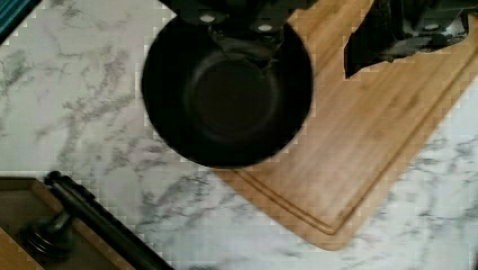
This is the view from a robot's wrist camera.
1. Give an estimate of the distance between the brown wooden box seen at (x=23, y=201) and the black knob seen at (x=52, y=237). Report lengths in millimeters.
82 millimeters.
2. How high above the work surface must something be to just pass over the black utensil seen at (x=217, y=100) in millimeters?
82 millimeters.
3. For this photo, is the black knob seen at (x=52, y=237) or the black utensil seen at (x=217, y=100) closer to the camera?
The black knob.
